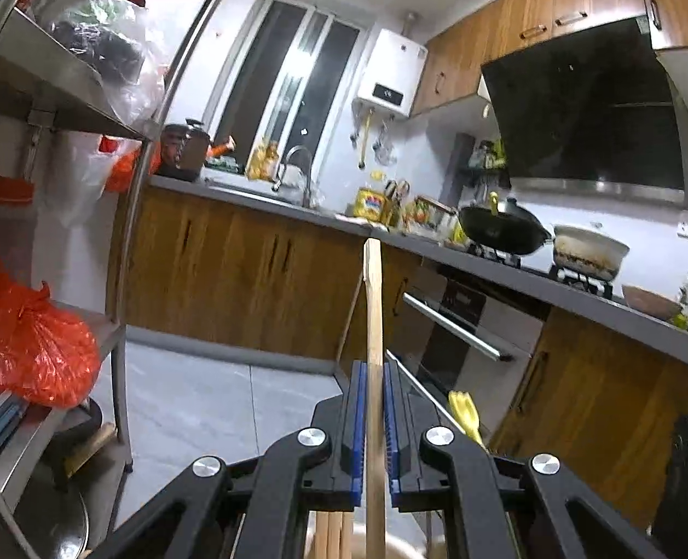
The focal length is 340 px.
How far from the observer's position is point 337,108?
196.8cm

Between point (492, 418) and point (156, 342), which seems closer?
point (492, 418)

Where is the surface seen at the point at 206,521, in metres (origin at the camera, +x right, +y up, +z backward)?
(-0.029, -0.047, -0.050)

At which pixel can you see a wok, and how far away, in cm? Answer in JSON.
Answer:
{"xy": [502, 227], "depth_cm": 103.3}

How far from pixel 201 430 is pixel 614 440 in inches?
45.74

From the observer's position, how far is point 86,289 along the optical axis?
1050mm

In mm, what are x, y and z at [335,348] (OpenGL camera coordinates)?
(-43, -341, -1651)

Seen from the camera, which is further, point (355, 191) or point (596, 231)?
point (355, 191)

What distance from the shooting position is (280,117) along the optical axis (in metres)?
1.934

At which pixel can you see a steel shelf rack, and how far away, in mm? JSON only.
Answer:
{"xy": [131, 225], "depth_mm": 591}

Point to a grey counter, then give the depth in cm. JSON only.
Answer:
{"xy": [567, 293], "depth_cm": 52.8}

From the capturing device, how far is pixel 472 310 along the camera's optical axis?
0.824m

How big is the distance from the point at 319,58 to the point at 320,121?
0.467 metres

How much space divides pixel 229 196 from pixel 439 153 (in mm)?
1243

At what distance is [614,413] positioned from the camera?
1.289ft

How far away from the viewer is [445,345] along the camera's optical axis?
35.17 inches

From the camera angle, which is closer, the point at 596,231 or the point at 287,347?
the point at 596,231

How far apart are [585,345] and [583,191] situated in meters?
0.880

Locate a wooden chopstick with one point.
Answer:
(373, 303)

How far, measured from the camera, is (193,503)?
0.174 ft

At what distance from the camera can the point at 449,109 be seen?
153.4 cm
